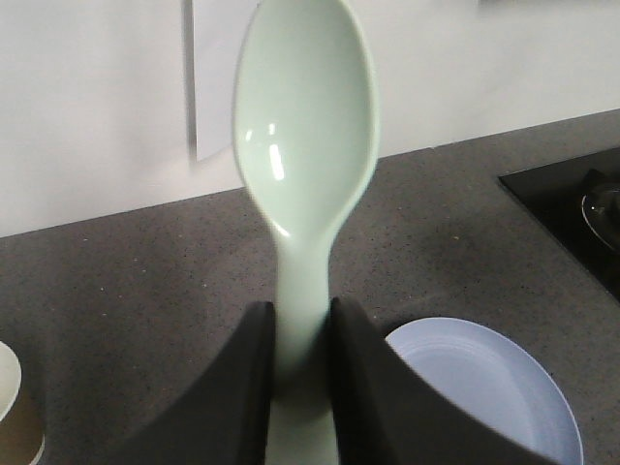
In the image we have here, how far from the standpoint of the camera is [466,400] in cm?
51.8

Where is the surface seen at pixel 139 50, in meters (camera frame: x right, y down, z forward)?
(-0.167, -0.166, 0.511)

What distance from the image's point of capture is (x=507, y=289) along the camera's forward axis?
638 millimetres

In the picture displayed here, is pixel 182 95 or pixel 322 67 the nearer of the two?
pixel 322 67

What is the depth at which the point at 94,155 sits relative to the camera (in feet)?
1.898

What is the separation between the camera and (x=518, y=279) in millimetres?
653

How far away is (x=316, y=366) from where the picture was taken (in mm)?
110

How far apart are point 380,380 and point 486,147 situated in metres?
0.844

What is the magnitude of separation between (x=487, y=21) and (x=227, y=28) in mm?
397

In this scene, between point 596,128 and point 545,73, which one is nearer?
point 545,73

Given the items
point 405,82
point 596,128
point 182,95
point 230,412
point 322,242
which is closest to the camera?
point 230,412

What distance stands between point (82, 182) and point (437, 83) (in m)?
0.519

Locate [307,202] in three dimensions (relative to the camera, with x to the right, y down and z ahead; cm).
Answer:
(0.3, -0.1, 12.6)

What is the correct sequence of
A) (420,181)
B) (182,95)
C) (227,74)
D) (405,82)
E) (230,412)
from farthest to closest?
(420,181), (405,82), (182,95), (227,74), (230,412)

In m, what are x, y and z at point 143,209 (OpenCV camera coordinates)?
(-0.211, 0.002, 0.662)

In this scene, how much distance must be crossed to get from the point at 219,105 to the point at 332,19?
0.434m

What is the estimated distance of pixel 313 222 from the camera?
123 millimetres

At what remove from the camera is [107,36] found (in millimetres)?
489

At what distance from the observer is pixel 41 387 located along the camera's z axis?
0.486 metres

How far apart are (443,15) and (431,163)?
0.798 feet

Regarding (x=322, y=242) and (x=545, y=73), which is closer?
(x=322, y=242)

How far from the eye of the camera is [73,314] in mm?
546

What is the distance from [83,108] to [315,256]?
49.1 centimetres
